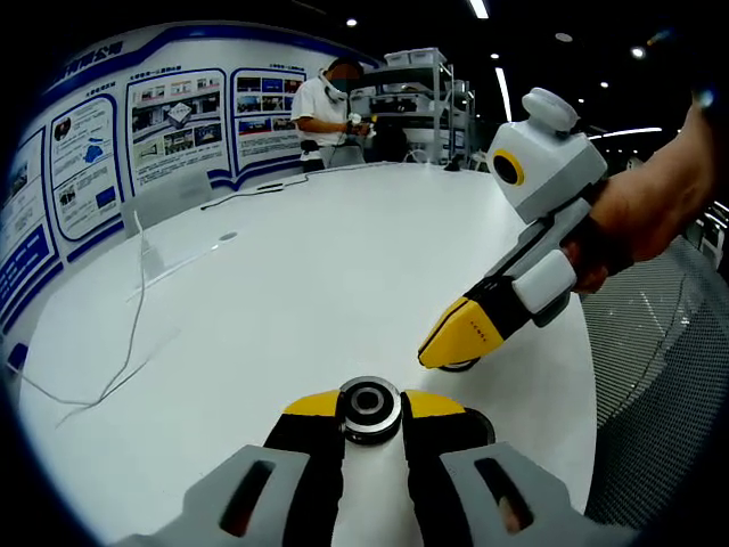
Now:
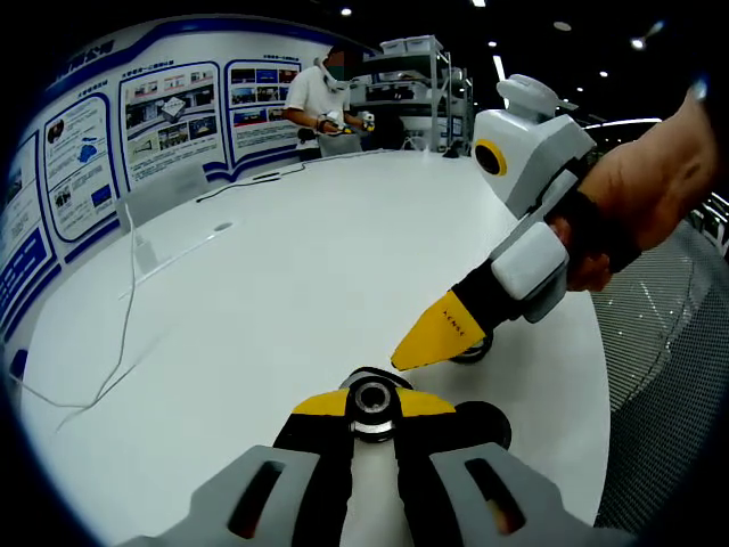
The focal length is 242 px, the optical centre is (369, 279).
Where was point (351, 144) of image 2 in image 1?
[354, 156]
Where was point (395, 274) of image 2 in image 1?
[398, 285]
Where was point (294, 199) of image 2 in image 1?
[299, 210]
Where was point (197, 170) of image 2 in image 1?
[202, 176]
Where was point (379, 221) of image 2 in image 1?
[382, 234]
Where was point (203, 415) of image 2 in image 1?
[211, 415]
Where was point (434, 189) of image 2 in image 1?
[436, 203]
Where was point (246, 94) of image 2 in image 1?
[251, 102]
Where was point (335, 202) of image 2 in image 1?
[339, 214]
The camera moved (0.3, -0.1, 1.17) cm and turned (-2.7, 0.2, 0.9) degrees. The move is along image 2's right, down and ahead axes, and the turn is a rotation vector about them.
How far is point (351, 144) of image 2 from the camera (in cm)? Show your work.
Same point in image 1: (354, 156)
Lens distortion: too large to triangulate
Estimated depth ≈ 151.8 cm
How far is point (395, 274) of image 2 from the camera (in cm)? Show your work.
Same point in image 1: (398, 285)
Lens distortion: small
Corrected for the turn = (398, 285) rotated by (2.7, -0.2, -0.9) degrees = (397, 273)
Disparity in x = 397 − 395 = 2 px, too small to triangulate
Estimated depth ≈ 25.3 cm
